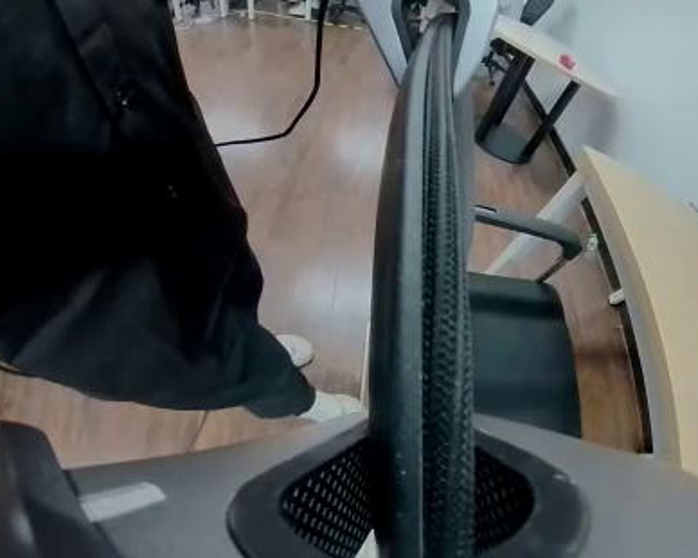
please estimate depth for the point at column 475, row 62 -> 0.15m.
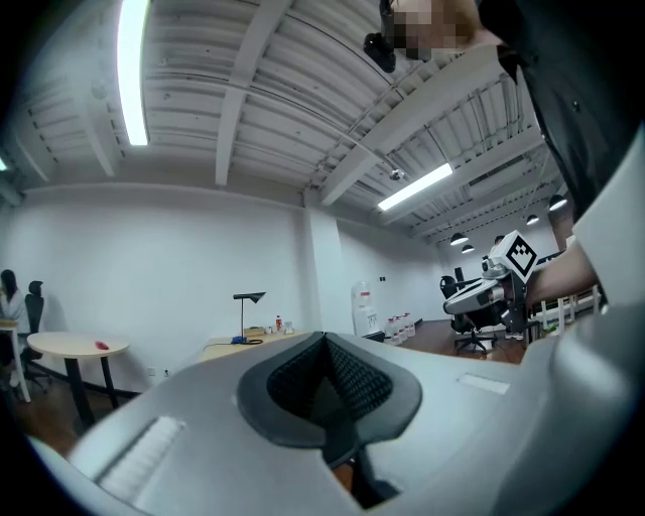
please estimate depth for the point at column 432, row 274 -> 5.15m.
